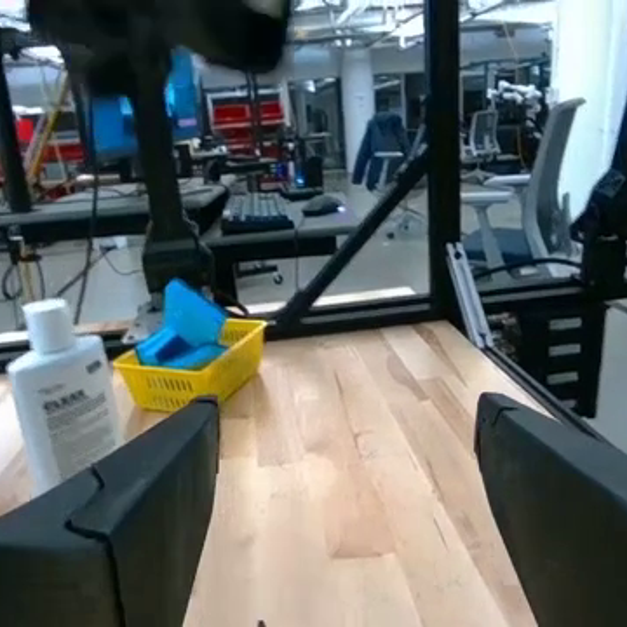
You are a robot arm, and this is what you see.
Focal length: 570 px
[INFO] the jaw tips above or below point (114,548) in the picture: Above
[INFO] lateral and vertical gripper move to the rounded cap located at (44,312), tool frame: Left by 0.17 m, down by 0.06 m
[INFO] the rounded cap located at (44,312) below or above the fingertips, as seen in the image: Above
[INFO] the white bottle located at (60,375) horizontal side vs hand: Left
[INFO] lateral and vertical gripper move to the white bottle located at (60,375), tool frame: Left by 0.17 m, down by 0.10 m
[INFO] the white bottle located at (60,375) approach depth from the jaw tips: 0.23 m
